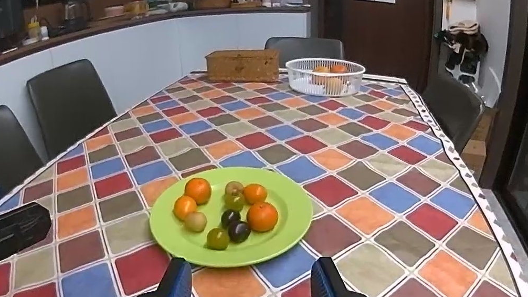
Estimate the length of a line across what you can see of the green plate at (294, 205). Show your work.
Real size ~ 21.5 cm
Opposite edges: (150, 223), (312, 211)
Apparent size = sqrt((312 - 150)**2 + (223 - 211)**2) = 162 px
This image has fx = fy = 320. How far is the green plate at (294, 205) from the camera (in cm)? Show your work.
Distance = focal length * real size / apparent size = 320 * 21.5 / 162 = 42.5 cm
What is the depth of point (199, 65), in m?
2.181
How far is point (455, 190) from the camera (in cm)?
48.3
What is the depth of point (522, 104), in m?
1.368
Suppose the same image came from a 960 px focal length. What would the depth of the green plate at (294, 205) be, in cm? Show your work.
Distance = focal length * real size / apparent size = 960 * 21.5 / 162 = 127.4 cm
